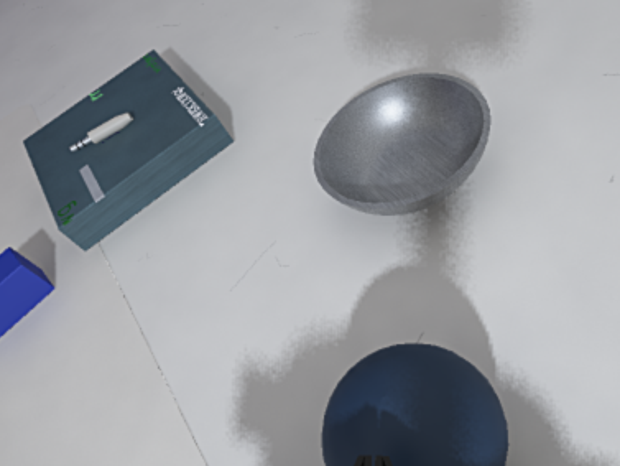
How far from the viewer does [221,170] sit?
0.34 meters

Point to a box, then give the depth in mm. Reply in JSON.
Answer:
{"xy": [125, 157], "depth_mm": 350}

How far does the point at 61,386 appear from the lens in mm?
292

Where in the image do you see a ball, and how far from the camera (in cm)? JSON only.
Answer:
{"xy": [420, 432], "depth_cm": 14.8}

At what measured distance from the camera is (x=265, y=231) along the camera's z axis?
0.30 metres

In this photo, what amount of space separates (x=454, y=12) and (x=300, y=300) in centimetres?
20.1

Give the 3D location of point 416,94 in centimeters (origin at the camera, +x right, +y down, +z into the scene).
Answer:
(5.3, -6.7, 28.8)

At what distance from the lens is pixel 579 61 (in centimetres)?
28.2

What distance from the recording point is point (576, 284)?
0.21 meters

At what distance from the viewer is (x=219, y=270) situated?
0.973 ft

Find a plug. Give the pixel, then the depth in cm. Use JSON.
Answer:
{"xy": [104, 130], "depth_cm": 36.6}

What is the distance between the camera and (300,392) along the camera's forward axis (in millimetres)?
235

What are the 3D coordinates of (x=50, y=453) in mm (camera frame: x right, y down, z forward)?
(-113, 97, 269)

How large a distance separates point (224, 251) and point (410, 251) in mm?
99

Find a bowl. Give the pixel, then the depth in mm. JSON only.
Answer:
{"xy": [403, 144], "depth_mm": 291}

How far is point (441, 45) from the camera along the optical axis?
0.33 meters
